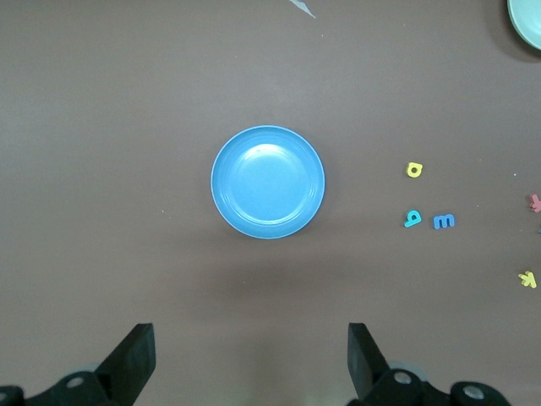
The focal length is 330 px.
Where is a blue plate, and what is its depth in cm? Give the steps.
Pixel: (268, 182)
Opposite edges: (210, 182), (325, 182)
Apparent span = 325 - 210 = 115 px
True span: about 19.9 cm
Depth = focal length * true span / apparent span = 330 * 19.9 / 115 = 57.1 cm
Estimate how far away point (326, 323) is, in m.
0.637
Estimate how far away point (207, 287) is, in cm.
62.9
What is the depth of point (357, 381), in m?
0.132
